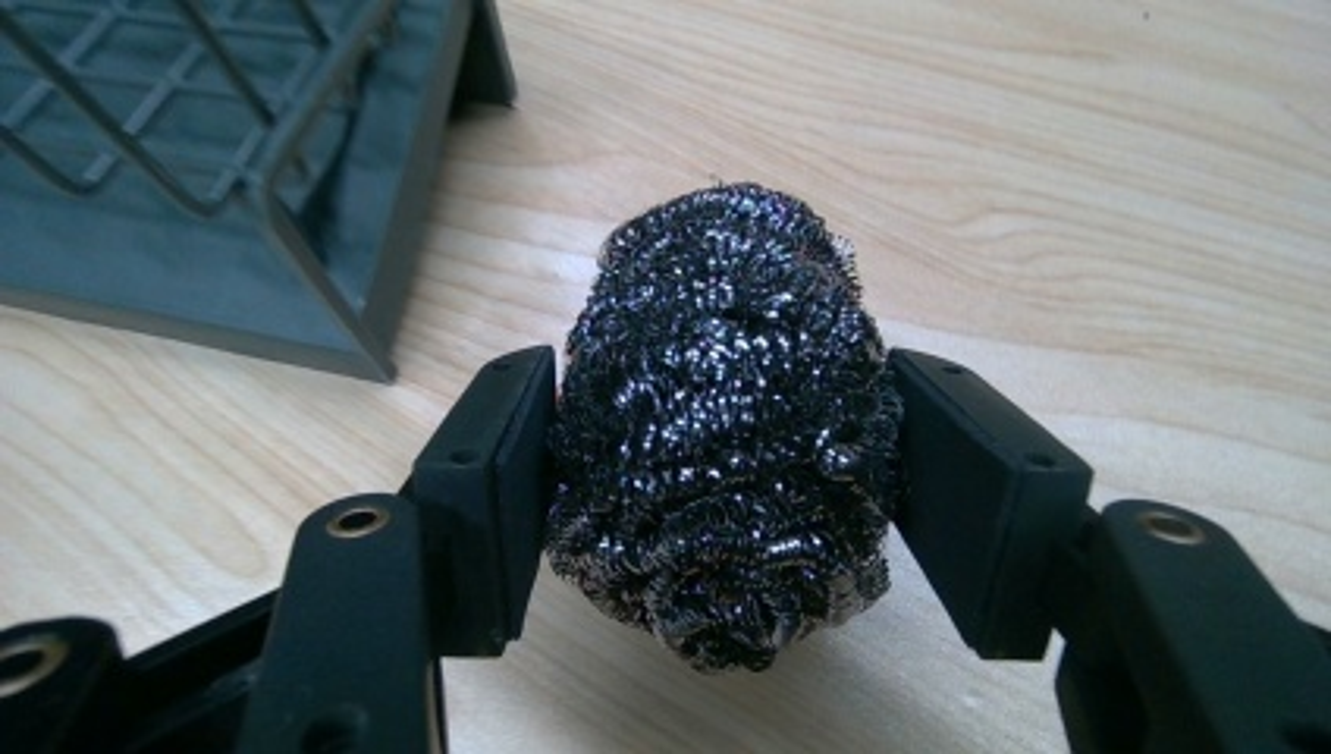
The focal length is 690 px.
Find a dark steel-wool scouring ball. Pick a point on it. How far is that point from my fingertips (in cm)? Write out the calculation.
Where the fingertips would meet: at (718, 416), depth ≈ 11.2 cm
Dark steel-wool scouring ball: at (723, 435), depth ≈ 7.5 cm
Forward = object depth − fingertip depth = 7.5 − 11.2 = -3.7 cm
Right of the fingertips ≈ -0.2 cm
Down from the fingertips ≈ 0.0 cm
Straight-line distance = √(forward² + right² + down²) = √((-3.7)² + (-0.2)² + 0.0²) = 3.7 cm
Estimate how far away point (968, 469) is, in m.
0.078
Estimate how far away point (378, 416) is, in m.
0.154
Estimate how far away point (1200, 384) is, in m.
0.149
